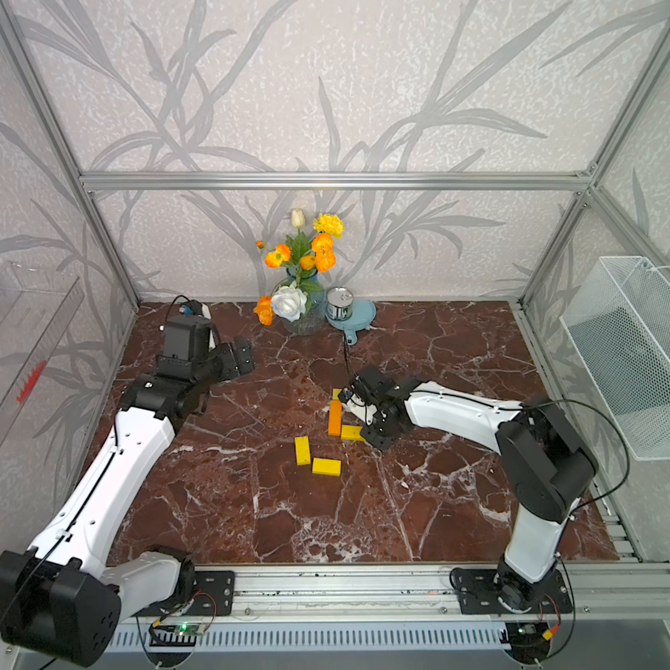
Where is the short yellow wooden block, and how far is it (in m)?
(321, 465), 0.903 m
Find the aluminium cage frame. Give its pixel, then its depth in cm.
(96, 182), 95.1 cm
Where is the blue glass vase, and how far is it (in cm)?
(301, 280), 101.6 cm
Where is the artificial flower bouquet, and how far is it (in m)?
(311, 249), 0.786 m
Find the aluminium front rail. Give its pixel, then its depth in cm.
(644, 593), 76.4 cm
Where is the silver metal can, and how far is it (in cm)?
(339, 297), 116.3 cm
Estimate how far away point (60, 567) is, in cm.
38.9
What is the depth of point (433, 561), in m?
0.788
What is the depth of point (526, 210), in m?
1.054
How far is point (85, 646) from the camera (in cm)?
39.7
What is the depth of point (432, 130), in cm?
90.2
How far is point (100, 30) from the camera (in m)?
0.755
